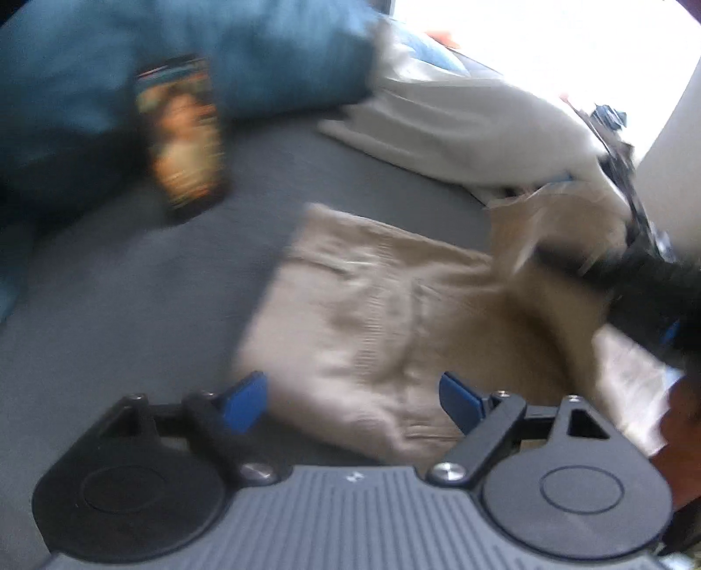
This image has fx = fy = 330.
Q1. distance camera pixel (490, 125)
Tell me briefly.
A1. Measured from the camera, pixel (490, 125) is 13.7 in away.

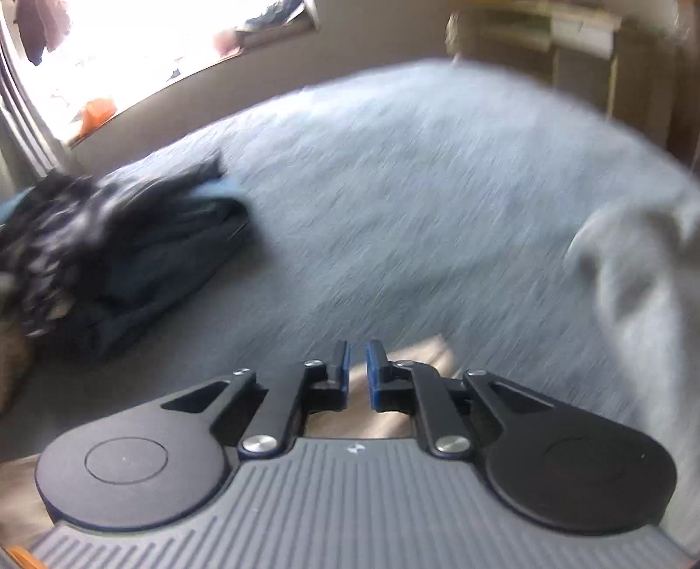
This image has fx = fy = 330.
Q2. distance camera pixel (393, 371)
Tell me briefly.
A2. Measured from the camera, pixel (393, 371) is 3.9 in away.

